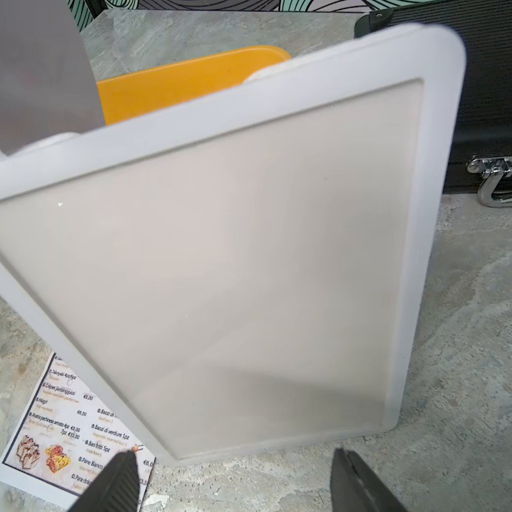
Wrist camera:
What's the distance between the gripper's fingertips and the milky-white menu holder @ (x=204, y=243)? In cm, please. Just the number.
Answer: 6.9
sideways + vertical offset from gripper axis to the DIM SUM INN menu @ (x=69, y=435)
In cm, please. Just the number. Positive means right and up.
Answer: -13.2, -13.8
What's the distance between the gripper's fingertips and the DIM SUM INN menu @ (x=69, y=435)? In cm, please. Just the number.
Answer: 23.0
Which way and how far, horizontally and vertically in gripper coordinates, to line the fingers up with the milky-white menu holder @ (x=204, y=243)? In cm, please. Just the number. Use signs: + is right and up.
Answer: -0.8, 4.9
